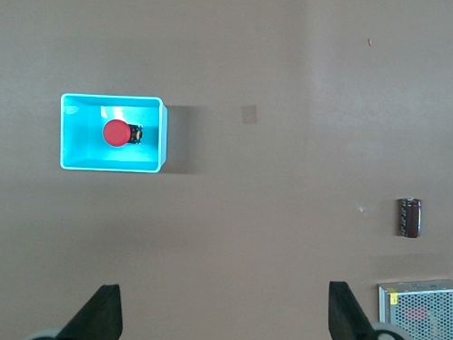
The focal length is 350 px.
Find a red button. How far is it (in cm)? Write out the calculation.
Position in the image: (115, 131)
Opposite edges: (103, 133), (130, 133)
Apparent span = 130 - 103 = 27 px
Actual span: about 3.8 cm
Depth = focal length * actual span / apparent span = 350 * 3.8 / 27 = 49.3 cm
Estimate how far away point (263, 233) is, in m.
0.592
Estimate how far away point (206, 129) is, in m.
0.578
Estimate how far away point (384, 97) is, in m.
0.583
